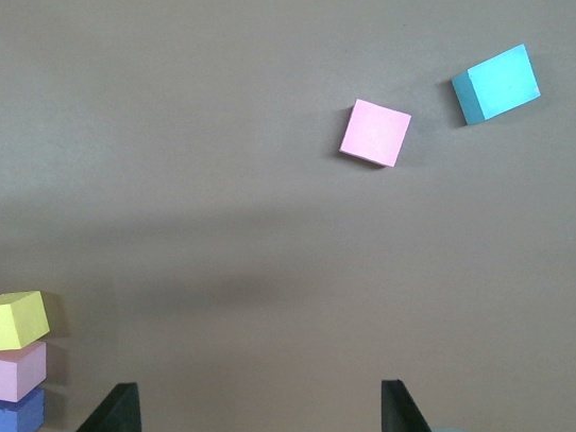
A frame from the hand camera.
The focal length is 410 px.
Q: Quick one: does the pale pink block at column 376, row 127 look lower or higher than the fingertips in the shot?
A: Higher
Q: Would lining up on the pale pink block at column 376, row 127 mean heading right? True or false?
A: True
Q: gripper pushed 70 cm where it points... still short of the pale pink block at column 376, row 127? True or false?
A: False
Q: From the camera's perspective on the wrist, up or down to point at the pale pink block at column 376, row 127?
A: up
